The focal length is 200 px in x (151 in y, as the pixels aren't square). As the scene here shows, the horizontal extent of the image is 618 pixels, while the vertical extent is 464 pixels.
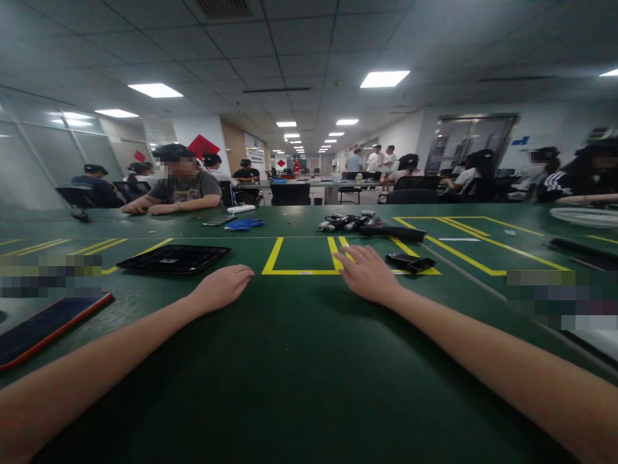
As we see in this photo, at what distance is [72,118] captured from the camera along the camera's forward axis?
4376mm

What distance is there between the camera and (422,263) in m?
0.47

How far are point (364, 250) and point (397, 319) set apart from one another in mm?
157

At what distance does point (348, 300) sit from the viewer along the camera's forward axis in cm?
37.2

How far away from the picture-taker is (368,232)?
70.5cm

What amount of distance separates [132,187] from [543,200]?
4471 millimetres

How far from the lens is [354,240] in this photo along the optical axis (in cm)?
67.8

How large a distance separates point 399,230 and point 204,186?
4.266 ft

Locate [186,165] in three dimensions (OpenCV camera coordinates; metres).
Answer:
(-0.798, -0.573, 1.249)

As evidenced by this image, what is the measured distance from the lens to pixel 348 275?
1.240 feet

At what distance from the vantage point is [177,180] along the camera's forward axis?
1397 mm

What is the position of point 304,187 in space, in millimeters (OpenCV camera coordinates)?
(-53, -631, 2146)

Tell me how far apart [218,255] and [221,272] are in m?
0.19

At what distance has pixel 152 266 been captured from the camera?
477mm

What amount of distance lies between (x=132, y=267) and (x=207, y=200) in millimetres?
886

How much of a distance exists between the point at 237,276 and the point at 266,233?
1.268 feet

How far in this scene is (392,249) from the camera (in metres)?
0.60

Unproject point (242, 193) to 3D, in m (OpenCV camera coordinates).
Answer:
(-1.058, -0.818, 3.093)
